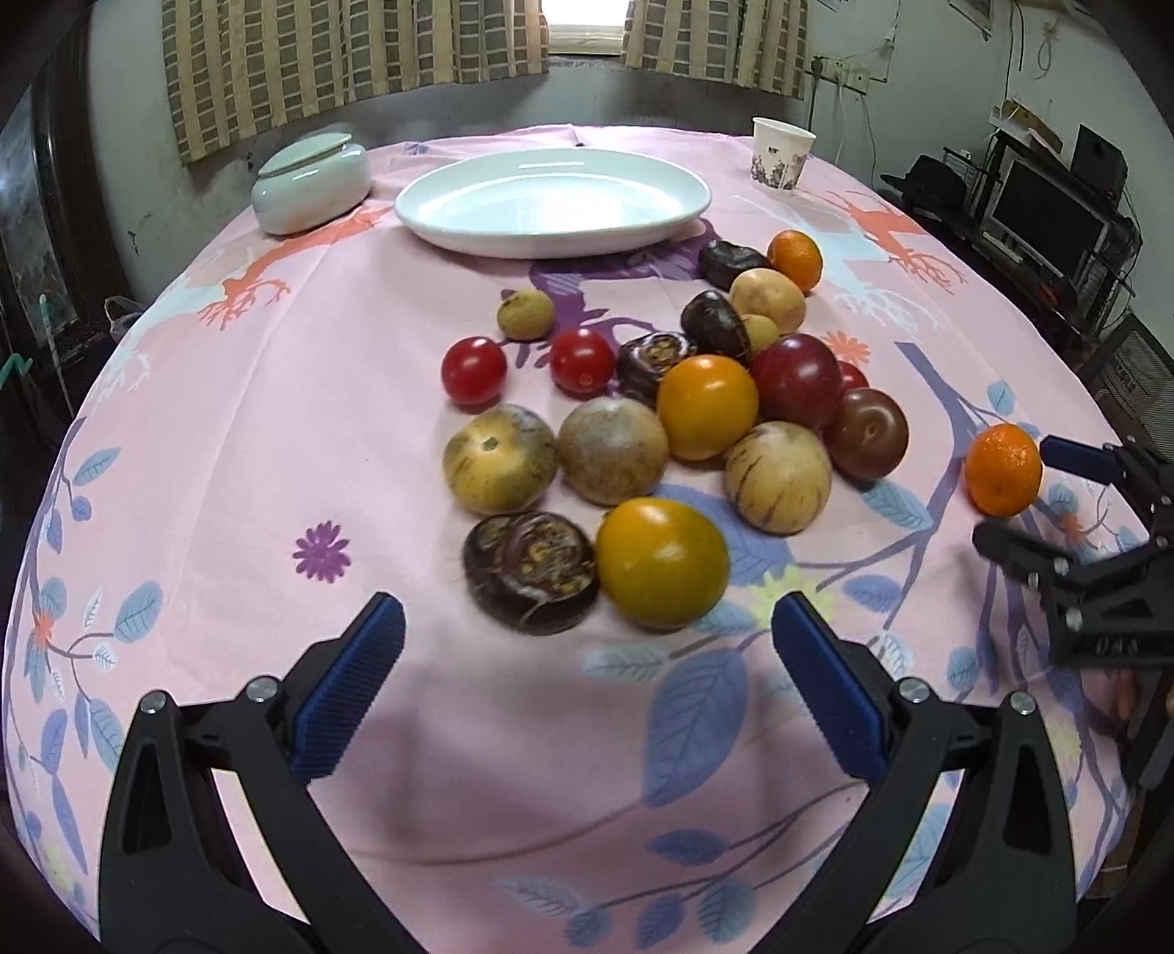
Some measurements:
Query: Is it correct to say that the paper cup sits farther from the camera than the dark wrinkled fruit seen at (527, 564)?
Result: yes
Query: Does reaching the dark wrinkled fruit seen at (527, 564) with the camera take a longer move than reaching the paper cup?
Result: no
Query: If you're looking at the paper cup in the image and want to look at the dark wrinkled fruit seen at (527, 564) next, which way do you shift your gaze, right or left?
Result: left
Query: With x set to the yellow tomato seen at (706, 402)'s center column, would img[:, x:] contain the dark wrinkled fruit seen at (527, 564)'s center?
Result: no
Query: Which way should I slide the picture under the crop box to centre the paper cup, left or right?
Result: left
